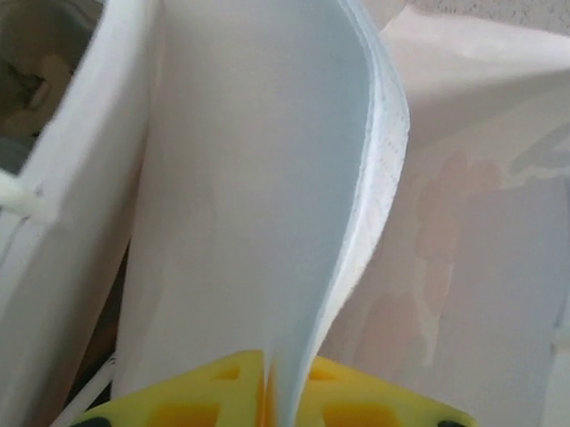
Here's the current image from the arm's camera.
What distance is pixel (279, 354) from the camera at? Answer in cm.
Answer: 8.0 cm.
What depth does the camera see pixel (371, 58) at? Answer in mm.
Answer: 77 mm.
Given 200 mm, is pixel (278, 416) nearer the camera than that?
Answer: Yes.
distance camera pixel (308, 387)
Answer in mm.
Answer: 73 mm.
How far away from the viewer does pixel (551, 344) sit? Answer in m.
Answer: 0.099 m.
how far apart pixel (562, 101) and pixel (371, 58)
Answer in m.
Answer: 0.064 m.
